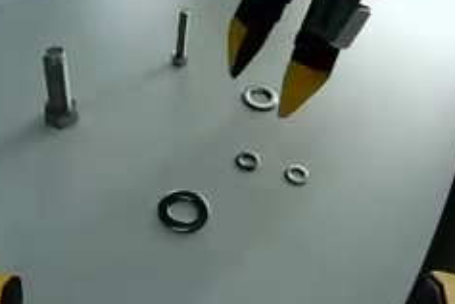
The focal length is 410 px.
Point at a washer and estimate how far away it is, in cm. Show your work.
Pixel: (191, 197)
Edges: (158, 212), (208, 212)
Size in the image = 208 - 158 = 50 px
True size: about 3.5 cm
Depth = focal length * true size / size in the image = 410 * 3.5 / 50 = 28.7 cm
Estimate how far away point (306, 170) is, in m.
0.327
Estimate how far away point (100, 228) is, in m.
0.260
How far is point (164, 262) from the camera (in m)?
0.246
